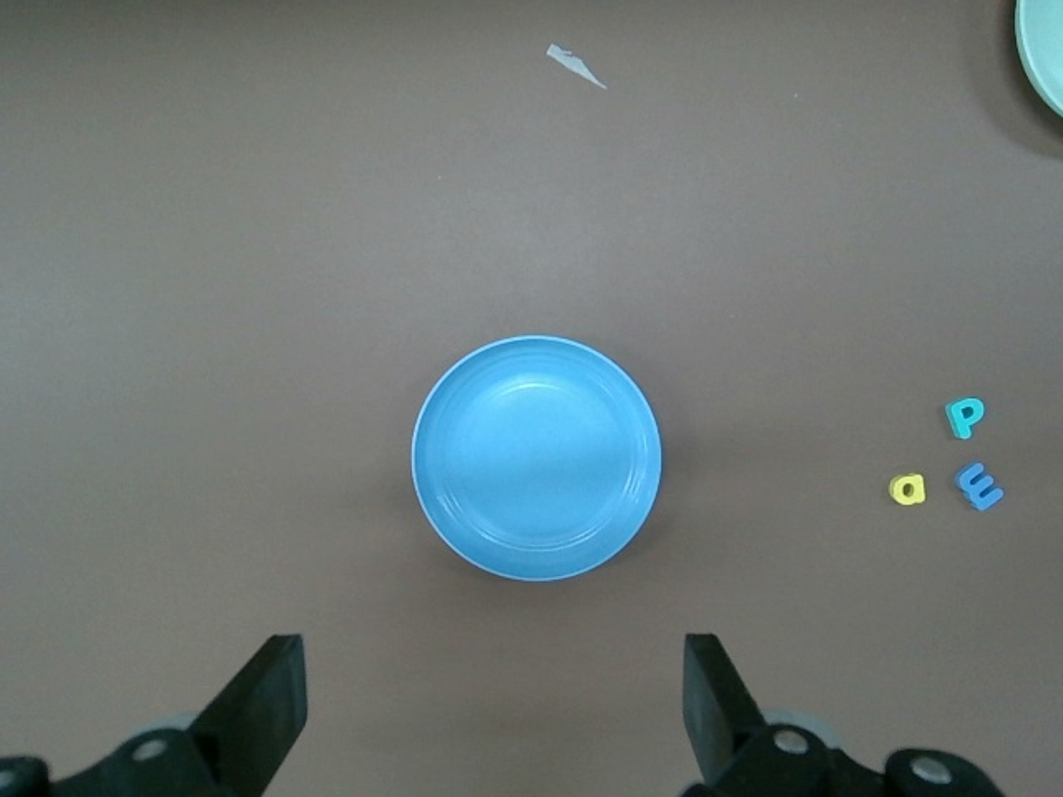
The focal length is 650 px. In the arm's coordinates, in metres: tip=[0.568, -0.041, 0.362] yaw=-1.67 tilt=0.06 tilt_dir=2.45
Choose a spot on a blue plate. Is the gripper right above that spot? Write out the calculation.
Blue plate: at (537, 440)
Spot straight below the gripper: (539, 420)
Error right in the picture ≈ -0.002 m
Error up in the picture ≈ -0.017 m
Picture right, in the arm's axes = (cos(yaw), sin(yaw)) = (cos(-1.67), sin(-1.67)) = (-0.099, -0.995)
Picture up, in the arm's axes = (-sin(yaw), cos(yaw)) = (0.995, -0.099)
Move = error right × picture right + error up × picture up = -0.002 × (-0.099, -0.995) + (-0.017) × (0.995, -0.099) = (-0.017, 0.004) m
Target = tip + move = (0.568, -0.041) + (-0.017, 0.004) = (0.551, -0.037) m
Distance to move = √((-0.017)² + 0.004²) = 0.017 m
Lined up (within 0.02 m)? 0.017 < 0.02, so yes
